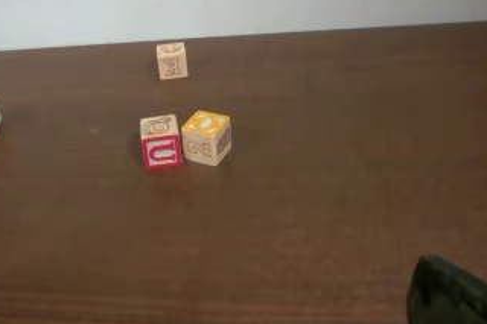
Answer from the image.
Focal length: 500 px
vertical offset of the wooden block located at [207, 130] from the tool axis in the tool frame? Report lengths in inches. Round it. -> Move 5 in down.
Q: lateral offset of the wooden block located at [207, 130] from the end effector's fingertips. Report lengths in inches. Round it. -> 1 in right.
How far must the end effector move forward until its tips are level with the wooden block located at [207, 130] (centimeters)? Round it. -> 27 cm from the fingertips.
